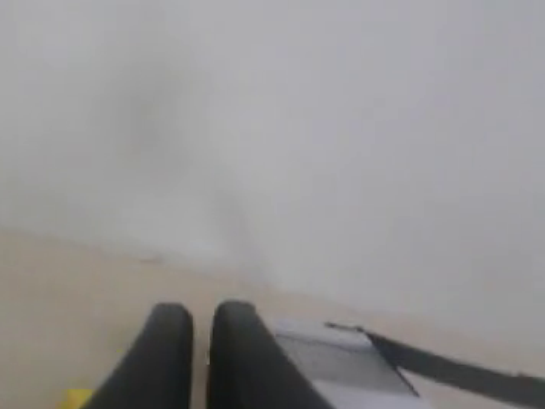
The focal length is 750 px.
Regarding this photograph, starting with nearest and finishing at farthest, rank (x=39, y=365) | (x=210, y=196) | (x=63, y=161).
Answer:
(x=39, y=365)
(x=63, y=161)
(x=210, y=196)

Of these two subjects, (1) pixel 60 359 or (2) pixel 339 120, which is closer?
(1) pixel 60 359

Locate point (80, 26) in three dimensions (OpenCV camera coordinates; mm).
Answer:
(-164, -152, 630)

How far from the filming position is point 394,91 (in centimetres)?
78.9

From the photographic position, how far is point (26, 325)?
599mm

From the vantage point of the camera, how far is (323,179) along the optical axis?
81.2 cm

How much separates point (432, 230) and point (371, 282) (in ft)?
0.311

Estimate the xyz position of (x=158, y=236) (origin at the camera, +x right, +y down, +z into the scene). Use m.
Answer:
(-0.117, 0.033, 0.766)

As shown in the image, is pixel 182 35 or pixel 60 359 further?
pixel 182 35

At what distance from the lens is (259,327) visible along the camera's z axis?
4.12 inches

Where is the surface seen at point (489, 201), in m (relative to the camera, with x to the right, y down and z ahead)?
(0.257, -0.004, 0.926)

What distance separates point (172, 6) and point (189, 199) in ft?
0.655

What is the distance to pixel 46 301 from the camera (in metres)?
0.645

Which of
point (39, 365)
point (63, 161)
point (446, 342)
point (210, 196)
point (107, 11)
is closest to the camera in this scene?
point (39, 365)

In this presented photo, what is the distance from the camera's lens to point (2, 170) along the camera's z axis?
0.665 metres

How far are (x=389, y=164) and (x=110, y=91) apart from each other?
327 millimetres

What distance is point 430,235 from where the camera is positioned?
918 millimetres

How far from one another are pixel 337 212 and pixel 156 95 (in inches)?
10.26

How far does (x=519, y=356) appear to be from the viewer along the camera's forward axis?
1028 millimetres

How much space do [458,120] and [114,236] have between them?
1.291ft

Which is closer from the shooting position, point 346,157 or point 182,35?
point 182,35

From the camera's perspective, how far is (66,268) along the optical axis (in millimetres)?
710

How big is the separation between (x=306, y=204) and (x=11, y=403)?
40.4cm
